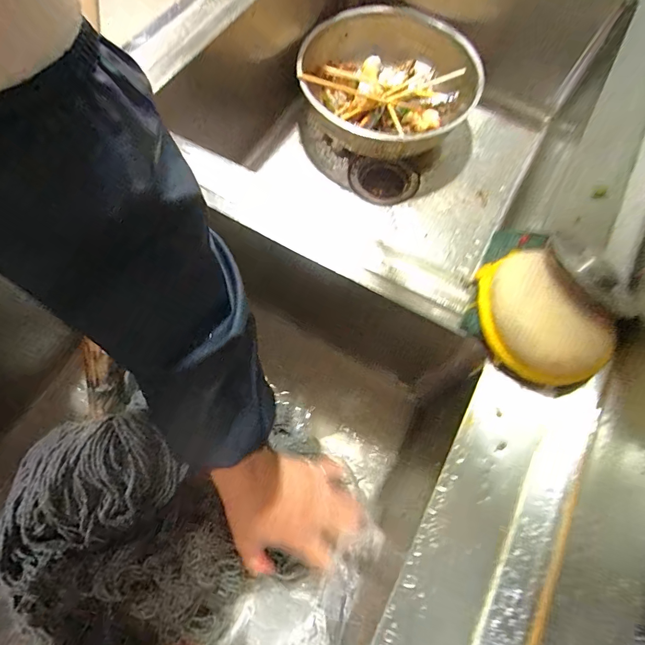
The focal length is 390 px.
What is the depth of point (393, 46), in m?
0.578
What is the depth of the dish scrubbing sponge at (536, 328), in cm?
28.7
